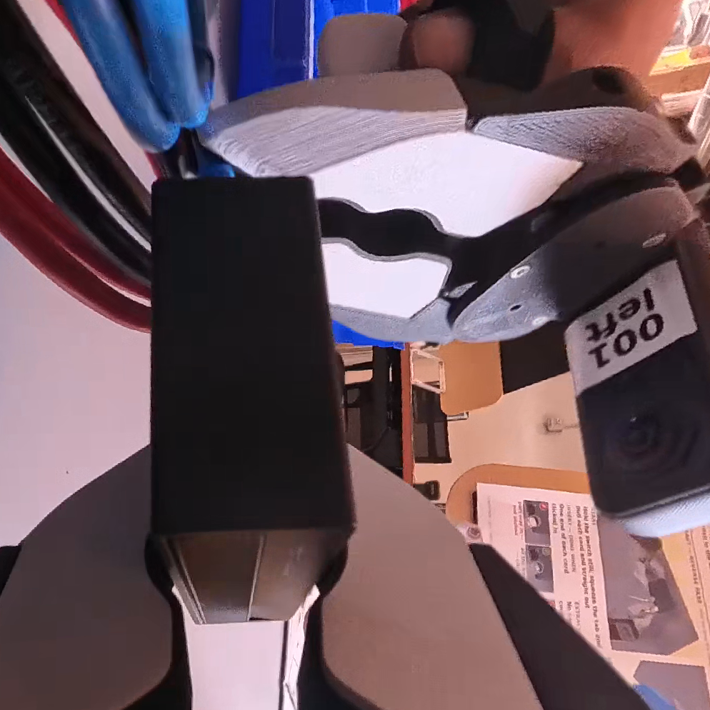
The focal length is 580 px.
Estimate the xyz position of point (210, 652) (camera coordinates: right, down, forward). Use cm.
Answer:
(-7.6, 15.7, 27.0)

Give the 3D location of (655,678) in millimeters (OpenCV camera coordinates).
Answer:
(248, 277, 491)

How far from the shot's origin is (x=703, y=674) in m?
0.503

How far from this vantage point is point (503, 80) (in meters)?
0.162

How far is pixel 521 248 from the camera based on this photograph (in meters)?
0.188

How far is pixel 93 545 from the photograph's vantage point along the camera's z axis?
3.25 inches

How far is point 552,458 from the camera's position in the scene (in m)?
5.132

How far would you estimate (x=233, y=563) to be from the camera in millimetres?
69

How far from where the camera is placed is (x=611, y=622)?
0.509 meters

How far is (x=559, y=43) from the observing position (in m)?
0.189

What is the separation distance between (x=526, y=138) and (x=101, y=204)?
3.79 inches

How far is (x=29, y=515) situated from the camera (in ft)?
0.467

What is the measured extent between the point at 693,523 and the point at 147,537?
0.164 meters

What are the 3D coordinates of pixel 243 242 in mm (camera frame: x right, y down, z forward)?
(-16, -14, 80)
